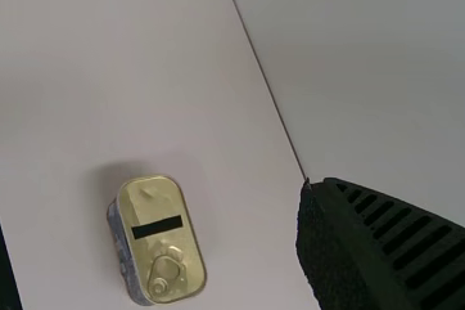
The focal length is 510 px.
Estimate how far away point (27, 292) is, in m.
0.39
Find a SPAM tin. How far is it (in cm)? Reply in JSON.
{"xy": [158, 239], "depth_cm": 39.8}
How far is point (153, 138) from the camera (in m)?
0.48
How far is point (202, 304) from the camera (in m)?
0.44
